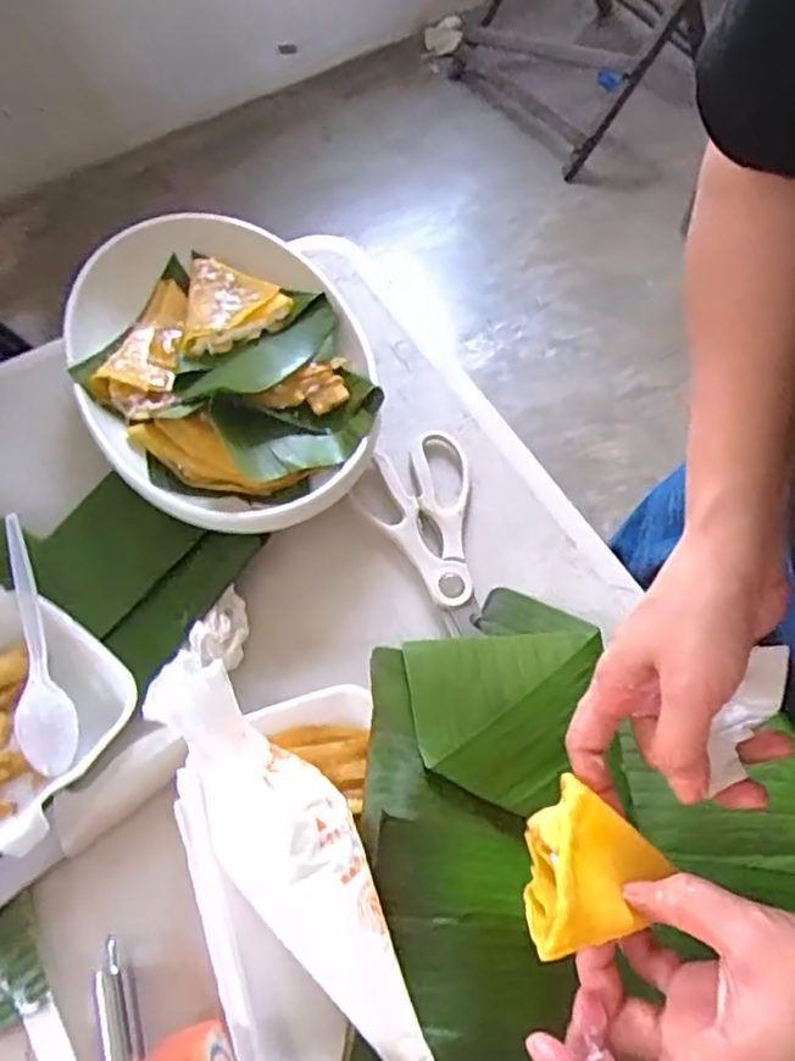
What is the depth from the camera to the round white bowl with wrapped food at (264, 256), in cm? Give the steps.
Opposite edges: (220, 215), (222, 533)
Actual size across the line of sight ~ 20.9 cm
Apparent size = sqrt((222 - 220)**2 + (533 - 215)**2) = 318 px
Focal length ~ 750 px
Distance from the camera = focal length * actual size / apparent size = 750 * 20.9 / 318 = 49.3 cm
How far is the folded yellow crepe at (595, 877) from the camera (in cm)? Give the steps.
Opposite edges: (568, 772), (568, 957)
Actual size across the line of sight ~ 8.4 cm
Apparent size = 957 - 772 = 185 px
Distance from the camera = focal length * actual size / apparent size = 750 * 8.4 / 185 = 34.1 cm
